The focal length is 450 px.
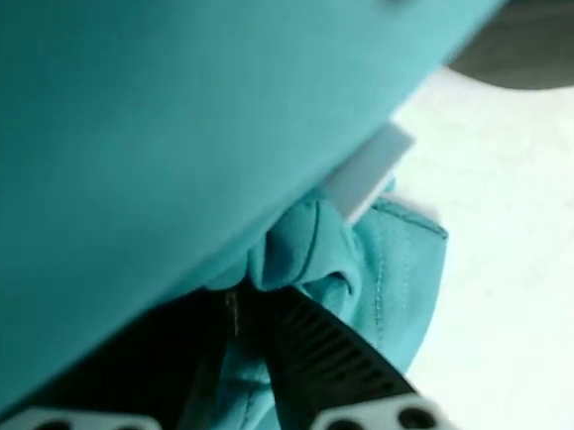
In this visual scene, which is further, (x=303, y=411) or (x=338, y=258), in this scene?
(x=338, y=258)

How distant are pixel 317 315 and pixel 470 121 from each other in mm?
61

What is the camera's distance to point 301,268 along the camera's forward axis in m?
0.104

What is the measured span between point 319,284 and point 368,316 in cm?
1.9

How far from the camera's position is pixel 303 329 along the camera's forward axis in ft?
0.314

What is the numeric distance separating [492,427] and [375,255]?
0.095m

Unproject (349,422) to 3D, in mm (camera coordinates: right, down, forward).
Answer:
(10, 33, 71)

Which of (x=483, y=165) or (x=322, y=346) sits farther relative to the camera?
(x=483, y=165)

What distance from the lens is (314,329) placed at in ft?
0.314

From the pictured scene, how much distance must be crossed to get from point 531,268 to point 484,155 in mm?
40

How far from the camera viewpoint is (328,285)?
0.116 metres

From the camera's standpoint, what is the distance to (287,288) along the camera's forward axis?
0.112m

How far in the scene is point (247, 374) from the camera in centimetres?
11.2

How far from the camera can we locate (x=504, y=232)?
0.127 metres

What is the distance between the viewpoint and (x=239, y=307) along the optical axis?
0.109 metres

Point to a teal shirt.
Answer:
(155, 126)

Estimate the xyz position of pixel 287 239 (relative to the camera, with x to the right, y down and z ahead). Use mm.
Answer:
(0, 6, 104)

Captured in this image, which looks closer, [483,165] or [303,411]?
[303,411]
